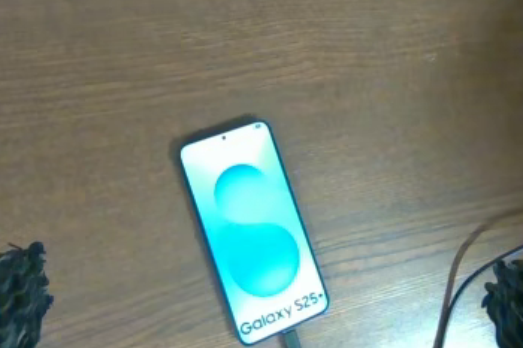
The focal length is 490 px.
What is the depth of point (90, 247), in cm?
34.8
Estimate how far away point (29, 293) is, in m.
0.090
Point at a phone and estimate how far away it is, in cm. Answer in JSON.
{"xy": [241, 193], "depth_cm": 37.2}
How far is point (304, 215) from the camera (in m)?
0.393
